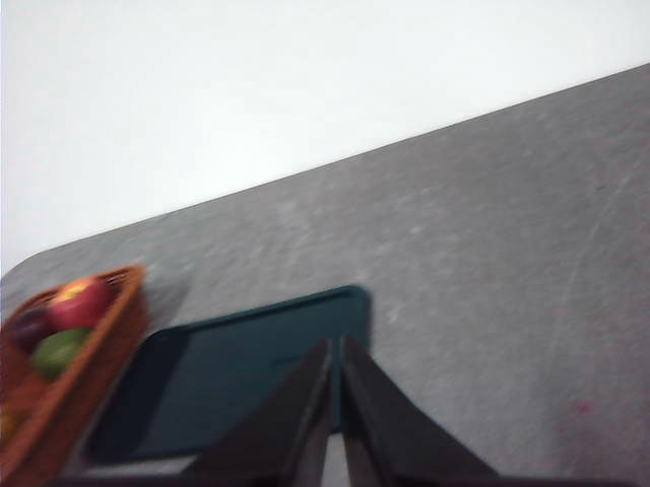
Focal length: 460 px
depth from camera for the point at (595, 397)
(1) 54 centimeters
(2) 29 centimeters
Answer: 2
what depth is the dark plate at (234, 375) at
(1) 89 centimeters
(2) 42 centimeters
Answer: 2
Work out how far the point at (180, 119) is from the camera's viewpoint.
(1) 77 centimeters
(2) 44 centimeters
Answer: 1
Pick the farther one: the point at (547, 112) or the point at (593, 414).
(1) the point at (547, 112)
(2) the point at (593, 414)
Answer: 1
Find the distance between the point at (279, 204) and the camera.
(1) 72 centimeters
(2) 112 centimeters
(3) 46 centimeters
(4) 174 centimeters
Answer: 1
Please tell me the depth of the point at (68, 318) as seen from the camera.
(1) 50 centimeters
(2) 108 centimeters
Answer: 1
